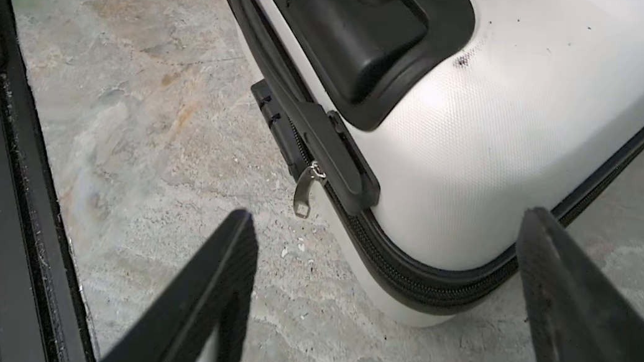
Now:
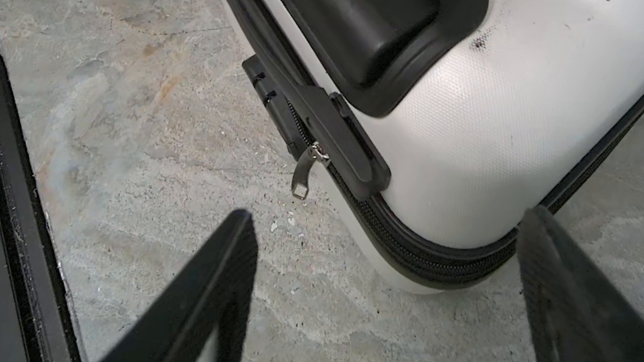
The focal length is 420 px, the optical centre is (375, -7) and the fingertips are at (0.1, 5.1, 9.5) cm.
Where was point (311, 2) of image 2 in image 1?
[305, 20]
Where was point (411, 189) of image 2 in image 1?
[402, 204]
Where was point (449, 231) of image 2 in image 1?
[441, 250]
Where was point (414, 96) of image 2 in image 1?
[401, 109]
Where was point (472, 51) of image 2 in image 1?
[455, 68]
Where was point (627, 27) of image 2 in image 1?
[611, 53]
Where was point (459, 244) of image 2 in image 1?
[453, 265]
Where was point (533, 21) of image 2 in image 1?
[515, 43]
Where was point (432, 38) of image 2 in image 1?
[418, 56]
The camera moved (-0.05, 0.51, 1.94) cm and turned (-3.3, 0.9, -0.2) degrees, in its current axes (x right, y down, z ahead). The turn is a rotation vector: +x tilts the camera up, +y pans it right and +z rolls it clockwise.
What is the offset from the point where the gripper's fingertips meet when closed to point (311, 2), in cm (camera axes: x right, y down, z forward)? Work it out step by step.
Match in image 1: (305, 20)
Lens distortion: small, but non-square pixels can throw off triangulation
Depth by eye ~ 20.4 cm
Right of the camera = (x - centre x) * depth / focal length = (311 - 375) * 20.4 / 420 = -3.1 cm
Down from the camera = (y - centre y) * depth / focal length = (2 - (-7)) * 20.4 / 420 = 0.4 cm
Offset = (right, down, depth) - fingertips = (-3.1, 0.4, 20.4) - (0.1, 5.1, 9.5) = (-3.2, -4.7, 10.9) cm
Is that point where the fingertips would close? no
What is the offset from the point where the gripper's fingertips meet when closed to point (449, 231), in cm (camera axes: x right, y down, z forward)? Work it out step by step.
Match in image 1: (441, 250)
Lens distortion: small, but non-square pixels can throw off triangulation
Depth by eye ~ 18.7 cm
Right of the camera ~ 3.3 cm
Down from the camera ~ 9.9 cm
Offset = (right, down, depth) - fingertips = (3.3, 9.9, 18.7) - (0.1, 5.1, 9.5) = (3.2, 4.8, 9.2) cm
Is that point where the fingertips would close? no
